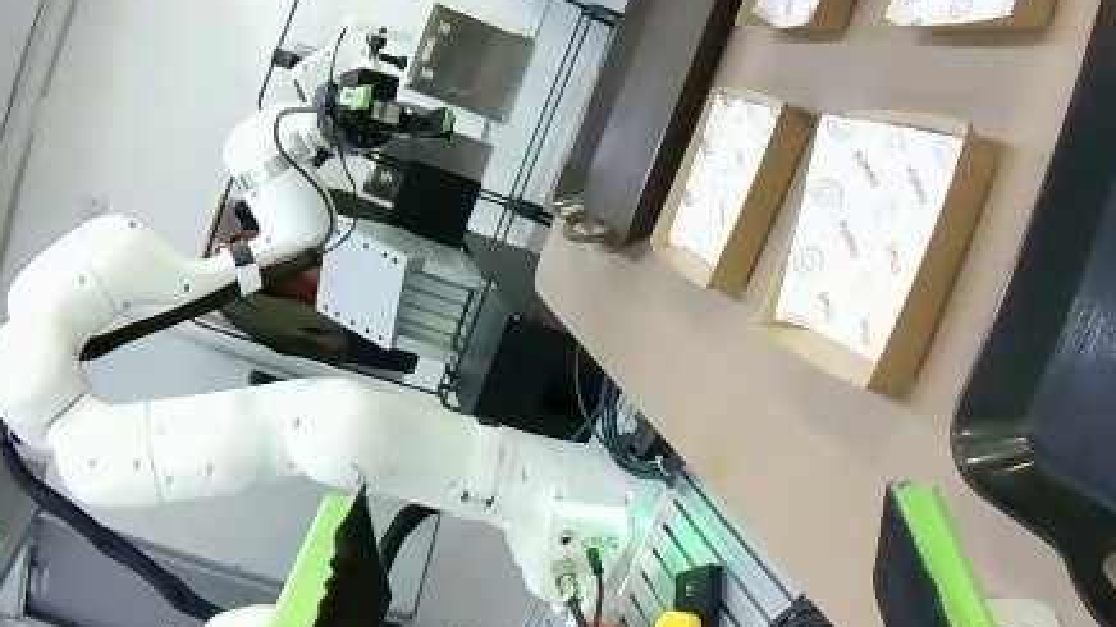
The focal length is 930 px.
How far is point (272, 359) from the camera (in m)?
4.13
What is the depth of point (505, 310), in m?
1.79
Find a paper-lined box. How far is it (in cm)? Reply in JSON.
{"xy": [897, 180], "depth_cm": 50.4}
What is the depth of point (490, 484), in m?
0.96
